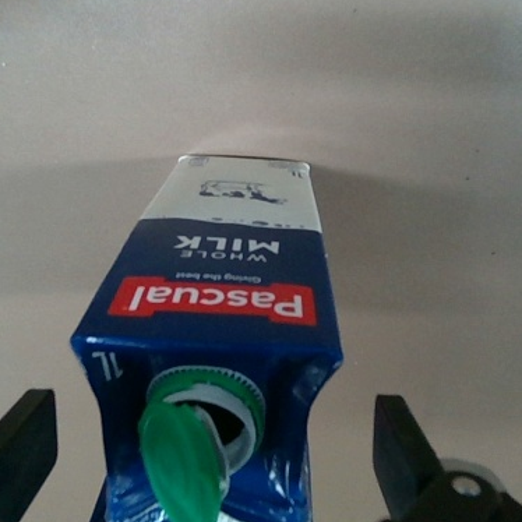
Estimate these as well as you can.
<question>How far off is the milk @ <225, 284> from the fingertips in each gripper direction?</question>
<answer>3mm right, 42mm up and 4mm forward</answer>
